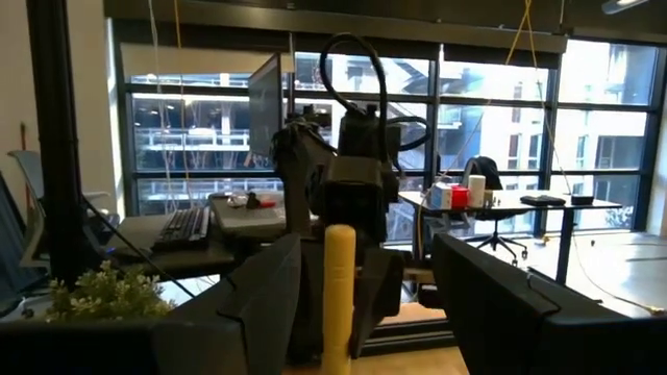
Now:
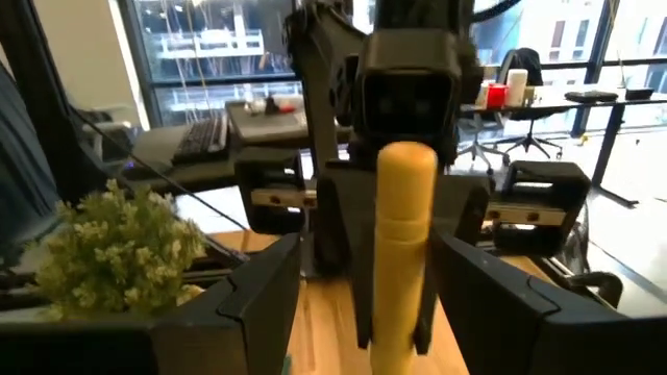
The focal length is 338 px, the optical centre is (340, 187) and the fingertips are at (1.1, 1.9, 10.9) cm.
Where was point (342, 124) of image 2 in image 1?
[314, 214]
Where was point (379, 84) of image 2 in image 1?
[334, 190]
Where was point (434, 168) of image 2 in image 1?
[355, 236]
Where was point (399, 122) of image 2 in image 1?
[347, 214]
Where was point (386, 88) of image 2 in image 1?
[338, 192]
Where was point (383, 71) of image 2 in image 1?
[336, 182]
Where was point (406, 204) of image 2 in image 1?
[340, 257]
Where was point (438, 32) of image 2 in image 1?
[371, 159]
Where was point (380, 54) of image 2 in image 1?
[335, 171]
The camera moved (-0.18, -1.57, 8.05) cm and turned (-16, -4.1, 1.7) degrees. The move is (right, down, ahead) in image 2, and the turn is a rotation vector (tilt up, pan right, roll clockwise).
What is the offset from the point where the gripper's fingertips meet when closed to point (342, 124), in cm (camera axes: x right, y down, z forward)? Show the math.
In image 1: (314, 214)
Lens distortion: small
With the camera's turn undone = (314, 214) rotated by (16, 4.1, -1.7) degrees = (338, 119)
Parallax in y = 119 - 124 = -5 px, too small to triangulate
Estimated depth: about 31.7 cm
Right of the camera = (x - centre x) * depth / focal length = (342 - 340) * 31.7 / 338 = 0.2 cm
Down from the camera = (y - centre y) * depth / focal length = (124 - 187) * 31.7 / 338 = -5.9 cm
Offset = (right, down, depth) - fingertips = (0.2, -5.9, 31.7) - (1.1, 1.9, 10.9) = (-0.9, -7.8, 20.8) cm
Is that point where the fingertips would close? no
